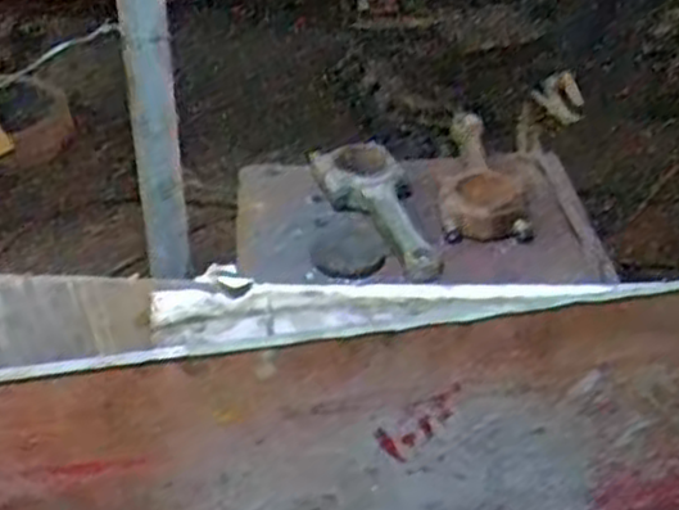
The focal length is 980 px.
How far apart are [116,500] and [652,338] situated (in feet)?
2.218

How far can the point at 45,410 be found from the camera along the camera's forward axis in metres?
1.062

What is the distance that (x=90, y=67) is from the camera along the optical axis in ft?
8.722

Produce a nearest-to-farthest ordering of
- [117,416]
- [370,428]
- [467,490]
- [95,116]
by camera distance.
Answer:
[117,416], [370,428], [467,490], [95,116]

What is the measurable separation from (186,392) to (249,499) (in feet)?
0.837

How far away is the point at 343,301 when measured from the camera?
112.0 cm

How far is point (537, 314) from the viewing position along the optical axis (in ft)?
3.714

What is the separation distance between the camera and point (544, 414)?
1262 millimetres

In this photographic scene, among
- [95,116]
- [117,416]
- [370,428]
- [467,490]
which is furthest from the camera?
[95,116]

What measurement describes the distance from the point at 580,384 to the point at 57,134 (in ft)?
6.083

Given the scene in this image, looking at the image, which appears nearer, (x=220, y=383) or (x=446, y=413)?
(x=220, y=383)

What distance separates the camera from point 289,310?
112.3cm

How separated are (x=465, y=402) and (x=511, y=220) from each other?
267mm

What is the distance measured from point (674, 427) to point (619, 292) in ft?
0.948

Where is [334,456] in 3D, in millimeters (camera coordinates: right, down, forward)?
(-7, 255, 1245)

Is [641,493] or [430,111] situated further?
[430,111]

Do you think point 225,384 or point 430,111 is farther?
point 430,111

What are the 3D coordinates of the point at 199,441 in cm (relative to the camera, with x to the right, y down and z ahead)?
(-16.3, 21.7, 114.0)

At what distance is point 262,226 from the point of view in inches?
56.60

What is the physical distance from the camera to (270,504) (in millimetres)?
1287

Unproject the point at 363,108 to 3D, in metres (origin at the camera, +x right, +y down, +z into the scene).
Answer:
(0.072, -0.434, 2.921)

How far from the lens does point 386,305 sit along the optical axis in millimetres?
1120

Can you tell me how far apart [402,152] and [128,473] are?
169.8 cm
